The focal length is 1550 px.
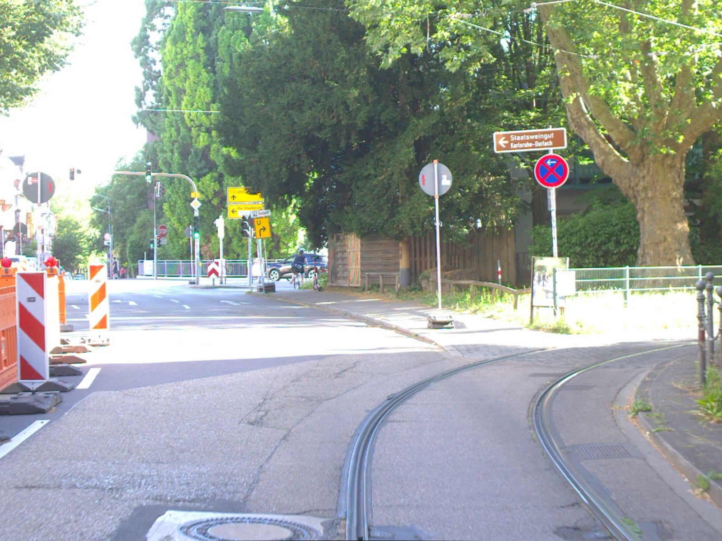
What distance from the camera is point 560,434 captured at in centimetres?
1316

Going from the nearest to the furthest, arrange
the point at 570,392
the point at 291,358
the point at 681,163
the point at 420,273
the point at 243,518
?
the point at 243,518
the point at 570,392
the point at 291,358
the point at 681,163
the point at 420,273

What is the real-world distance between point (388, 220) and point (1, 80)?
12614 mm

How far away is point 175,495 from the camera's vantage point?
9.73m

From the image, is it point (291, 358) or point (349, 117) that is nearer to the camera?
point (291, 358)

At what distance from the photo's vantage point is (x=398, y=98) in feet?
147

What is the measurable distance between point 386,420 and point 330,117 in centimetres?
3011

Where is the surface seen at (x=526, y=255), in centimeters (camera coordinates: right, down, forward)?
(489, -44, 4584)

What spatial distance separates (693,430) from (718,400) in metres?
2.09

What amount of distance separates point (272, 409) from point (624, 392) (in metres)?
4.00

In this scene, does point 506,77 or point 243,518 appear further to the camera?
point 506,77

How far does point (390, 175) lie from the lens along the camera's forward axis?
44.7 m

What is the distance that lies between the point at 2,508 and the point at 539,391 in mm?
8713

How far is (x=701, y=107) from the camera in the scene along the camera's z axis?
38.9 meters

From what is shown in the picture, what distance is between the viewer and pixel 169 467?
1113 centimetres

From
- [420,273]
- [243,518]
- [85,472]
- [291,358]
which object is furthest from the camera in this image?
[420,273]

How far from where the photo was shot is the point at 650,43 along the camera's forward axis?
36567 millimetres

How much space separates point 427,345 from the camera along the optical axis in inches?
961

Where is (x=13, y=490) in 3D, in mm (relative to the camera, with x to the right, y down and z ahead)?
(-2221, 1401, 9864)

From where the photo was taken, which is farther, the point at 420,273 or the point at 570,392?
the point at 420,273

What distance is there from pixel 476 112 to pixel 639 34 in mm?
7695

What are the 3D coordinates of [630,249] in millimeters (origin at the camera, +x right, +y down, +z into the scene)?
(7127, -550, 41050)

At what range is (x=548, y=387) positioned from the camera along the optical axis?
1735cm
